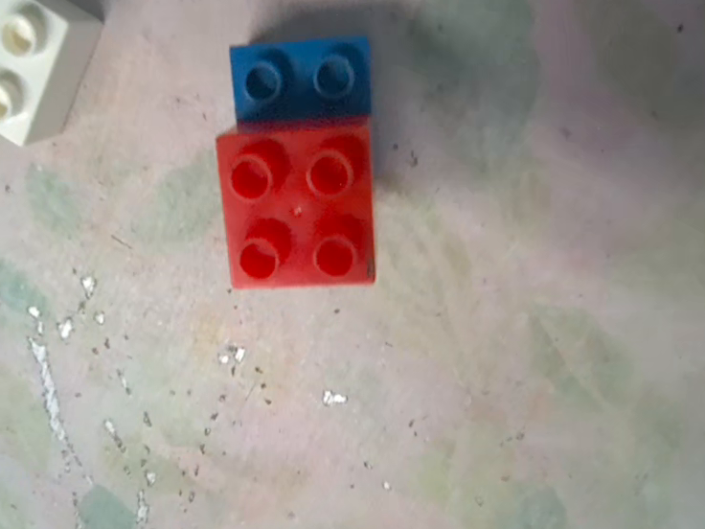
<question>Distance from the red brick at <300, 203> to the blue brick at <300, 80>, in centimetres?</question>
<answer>Roughly 2.9 centimeters</answer>
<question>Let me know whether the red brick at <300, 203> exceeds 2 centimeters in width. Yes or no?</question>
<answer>Yes</answer>
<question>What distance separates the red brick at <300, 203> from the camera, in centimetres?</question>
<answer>Roughly 13.6 centimeters</answer>
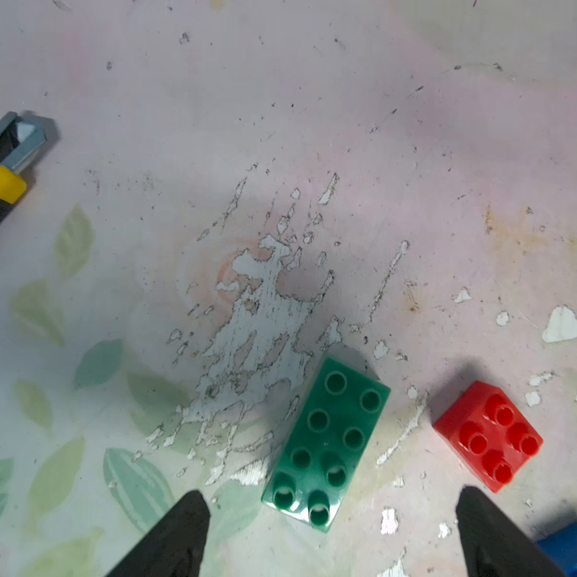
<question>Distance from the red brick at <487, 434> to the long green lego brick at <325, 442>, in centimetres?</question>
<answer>Roughly 7.0 centimeters</answer>
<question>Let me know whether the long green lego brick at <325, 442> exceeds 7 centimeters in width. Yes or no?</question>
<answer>No</answer>
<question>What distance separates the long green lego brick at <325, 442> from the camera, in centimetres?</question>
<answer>Roughly 13.5 centimeters</answer>
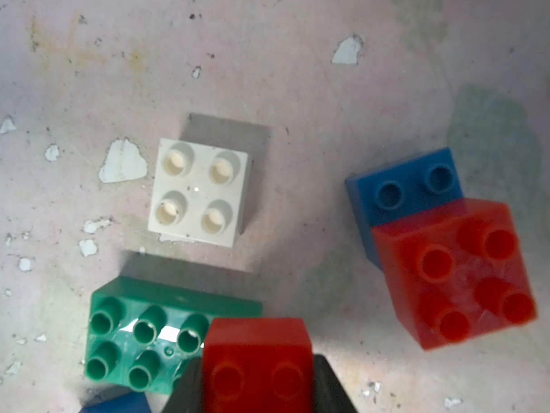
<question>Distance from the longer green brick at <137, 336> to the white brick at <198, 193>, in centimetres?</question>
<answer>Roughly 5.4 centimeters</answer>
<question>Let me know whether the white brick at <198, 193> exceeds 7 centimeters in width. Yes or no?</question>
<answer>No</answer>
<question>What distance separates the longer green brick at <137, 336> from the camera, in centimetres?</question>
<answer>Roughly 11.1 centimeters</answer>
